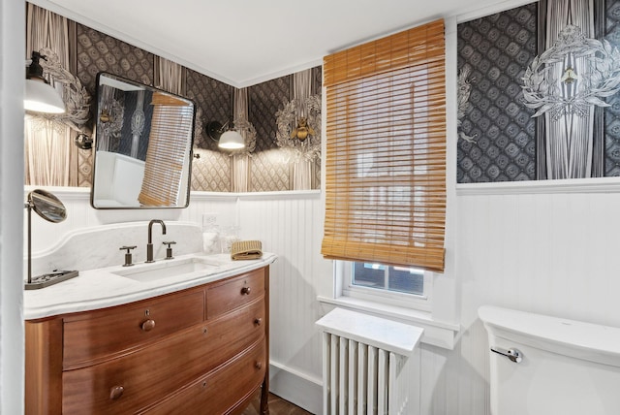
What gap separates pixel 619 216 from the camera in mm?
1270

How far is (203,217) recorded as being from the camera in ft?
7.37

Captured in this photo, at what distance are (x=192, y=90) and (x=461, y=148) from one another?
1.87 meters

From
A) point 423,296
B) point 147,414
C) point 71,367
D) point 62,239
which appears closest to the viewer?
point 71,367

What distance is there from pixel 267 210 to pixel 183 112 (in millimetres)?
921

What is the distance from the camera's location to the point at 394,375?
4.72 ft

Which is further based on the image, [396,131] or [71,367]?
[396,131]

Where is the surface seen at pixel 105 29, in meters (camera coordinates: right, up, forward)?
(-1.17, 1.01, 1.70)

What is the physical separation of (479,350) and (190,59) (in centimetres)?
255

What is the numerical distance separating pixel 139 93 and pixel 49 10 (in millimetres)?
515

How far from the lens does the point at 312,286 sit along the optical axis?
2139mm

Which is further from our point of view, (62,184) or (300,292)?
(300,292)

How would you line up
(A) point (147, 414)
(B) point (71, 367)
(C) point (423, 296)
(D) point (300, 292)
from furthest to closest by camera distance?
(D) point (300, 292)
(C) point (423, 296)
(A) point (147, 414)
(B) point (71, 367)

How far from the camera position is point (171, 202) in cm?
202

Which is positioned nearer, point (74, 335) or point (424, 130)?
point (74, 335)

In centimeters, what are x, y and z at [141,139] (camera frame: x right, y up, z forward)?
(-104, 42, 184)

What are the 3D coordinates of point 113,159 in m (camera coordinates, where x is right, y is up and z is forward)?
(-1.13, 0.28, 1.71)

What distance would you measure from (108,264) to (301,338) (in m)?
1.35

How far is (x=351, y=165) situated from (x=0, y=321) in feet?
5.87

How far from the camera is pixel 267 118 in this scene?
2369 mm

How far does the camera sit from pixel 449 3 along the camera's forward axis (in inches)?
60.2

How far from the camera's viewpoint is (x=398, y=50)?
1741 millimetres

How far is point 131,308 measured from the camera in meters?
1.20
